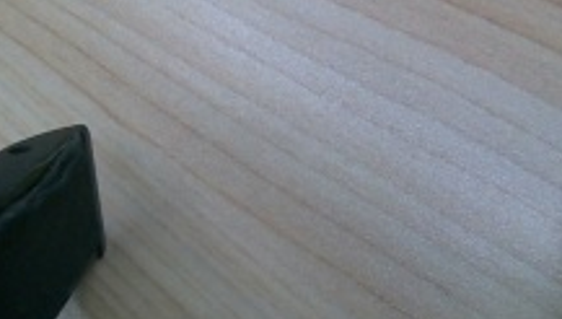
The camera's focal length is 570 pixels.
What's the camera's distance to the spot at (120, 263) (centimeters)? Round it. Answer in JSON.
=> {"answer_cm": 11}
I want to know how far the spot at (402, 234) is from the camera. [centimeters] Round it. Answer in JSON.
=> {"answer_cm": 11}
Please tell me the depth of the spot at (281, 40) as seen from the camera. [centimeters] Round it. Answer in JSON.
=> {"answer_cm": 12}
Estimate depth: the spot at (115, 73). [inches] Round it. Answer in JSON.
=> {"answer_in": 5}
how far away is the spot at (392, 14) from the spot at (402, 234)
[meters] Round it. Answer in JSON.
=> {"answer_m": 0.05}
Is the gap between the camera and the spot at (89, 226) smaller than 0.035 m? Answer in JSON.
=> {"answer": false}
